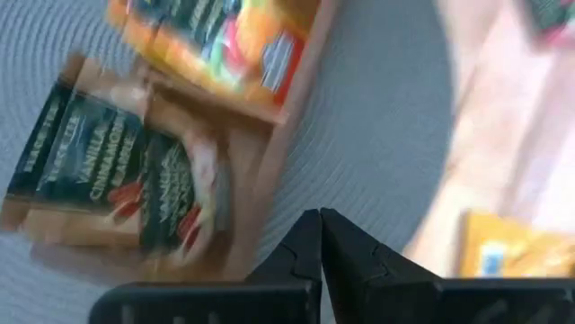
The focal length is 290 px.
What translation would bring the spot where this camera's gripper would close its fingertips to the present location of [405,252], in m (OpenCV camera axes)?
(0.055, 0.030, 0.054)

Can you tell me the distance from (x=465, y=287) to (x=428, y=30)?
0.19m

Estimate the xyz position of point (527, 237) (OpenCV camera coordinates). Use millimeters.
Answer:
(136, 41, 164)

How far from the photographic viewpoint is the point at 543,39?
0.19 metres

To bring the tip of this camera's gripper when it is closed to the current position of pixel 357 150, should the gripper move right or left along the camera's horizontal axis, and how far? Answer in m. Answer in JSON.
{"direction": "right", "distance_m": 0.029}

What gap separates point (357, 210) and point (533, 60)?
151 mm

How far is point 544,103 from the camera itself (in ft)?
0.59

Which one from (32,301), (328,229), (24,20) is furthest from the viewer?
(24,20)

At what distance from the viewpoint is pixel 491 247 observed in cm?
16.3

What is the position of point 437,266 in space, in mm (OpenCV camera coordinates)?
(83, 57, 163)

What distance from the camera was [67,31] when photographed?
0.566 ft

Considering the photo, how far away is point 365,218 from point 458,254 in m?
0.06

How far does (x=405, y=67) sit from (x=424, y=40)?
23 millimetres

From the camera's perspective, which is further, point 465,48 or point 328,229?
point 465,48

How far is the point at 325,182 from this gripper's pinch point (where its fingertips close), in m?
0.06

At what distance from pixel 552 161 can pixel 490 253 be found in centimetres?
7.0

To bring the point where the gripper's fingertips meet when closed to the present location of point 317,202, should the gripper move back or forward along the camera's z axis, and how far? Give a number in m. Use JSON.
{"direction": "forward", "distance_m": 0.055}

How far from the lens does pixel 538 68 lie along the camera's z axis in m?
0.18

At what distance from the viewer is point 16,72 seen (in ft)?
0.55

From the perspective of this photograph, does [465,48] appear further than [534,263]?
Yes

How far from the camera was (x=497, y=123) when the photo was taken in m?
0.18

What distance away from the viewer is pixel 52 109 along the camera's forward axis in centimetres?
11.2

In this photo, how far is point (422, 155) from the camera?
17.1cm

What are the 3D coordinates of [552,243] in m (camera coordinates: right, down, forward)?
(0.151, 0.045, 0.165)

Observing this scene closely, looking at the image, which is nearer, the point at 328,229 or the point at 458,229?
the point at 328,229

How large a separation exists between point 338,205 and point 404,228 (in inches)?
1.57

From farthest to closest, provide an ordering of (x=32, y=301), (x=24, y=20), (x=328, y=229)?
(x=24, y=20), (x=32, y=301), (x=328, y=229)
